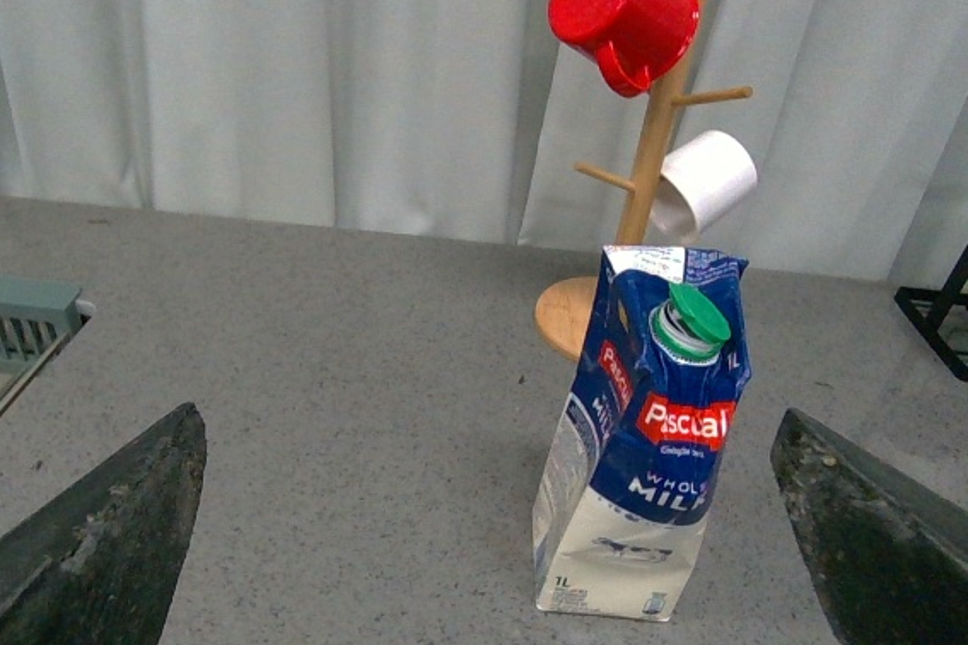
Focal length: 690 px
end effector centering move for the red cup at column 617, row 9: right by 4 in and up by 1 in
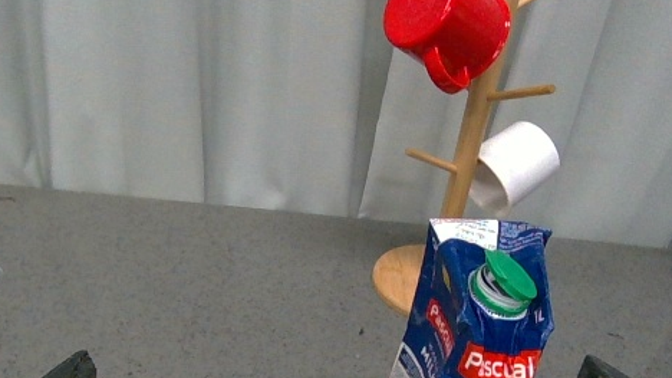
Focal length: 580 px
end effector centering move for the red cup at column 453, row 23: right by 4 in and up by 1 in
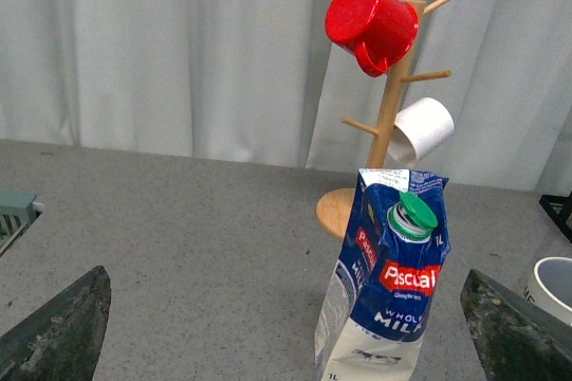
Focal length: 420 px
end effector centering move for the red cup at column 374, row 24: right by 4 in and up by 1 in
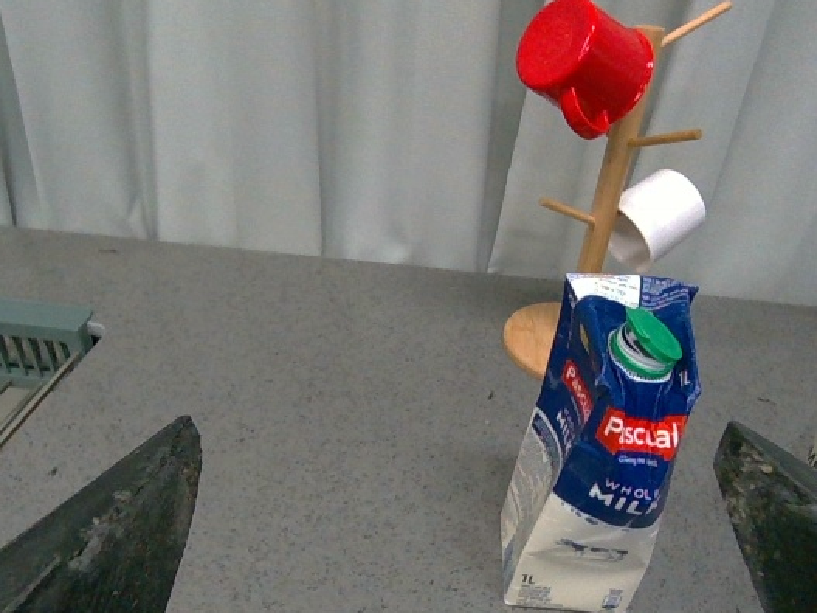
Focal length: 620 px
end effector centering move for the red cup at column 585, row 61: right by 4 in and up by 1 in
